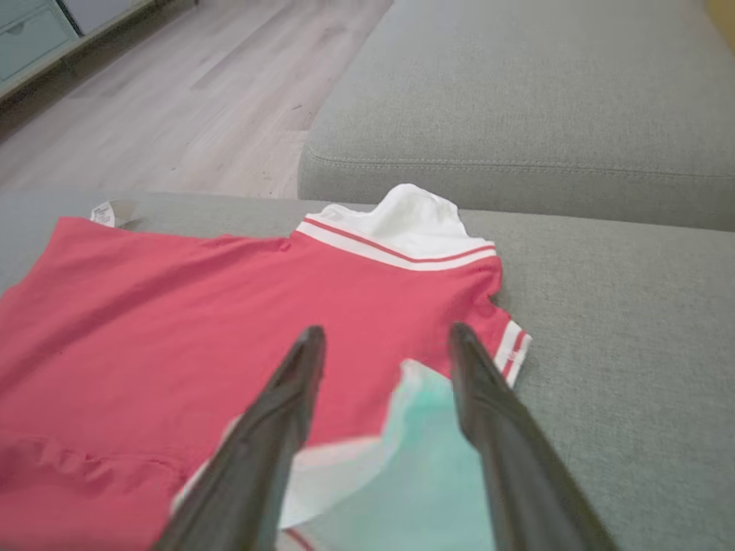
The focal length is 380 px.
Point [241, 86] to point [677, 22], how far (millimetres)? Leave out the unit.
1425
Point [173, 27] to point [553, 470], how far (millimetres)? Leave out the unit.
2882
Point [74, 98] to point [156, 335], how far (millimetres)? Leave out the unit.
2160
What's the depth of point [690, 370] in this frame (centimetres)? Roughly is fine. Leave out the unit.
19
